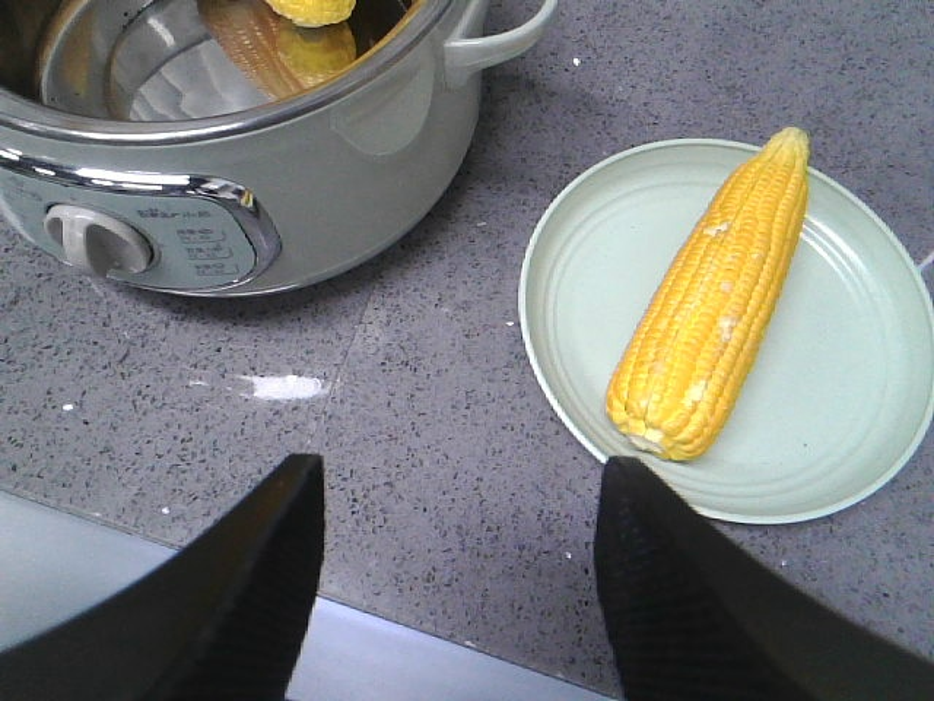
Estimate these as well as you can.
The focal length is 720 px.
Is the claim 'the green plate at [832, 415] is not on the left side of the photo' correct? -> yes
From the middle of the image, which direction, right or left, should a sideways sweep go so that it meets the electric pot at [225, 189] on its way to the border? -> left
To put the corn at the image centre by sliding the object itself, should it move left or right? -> left
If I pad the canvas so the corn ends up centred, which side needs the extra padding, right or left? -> right
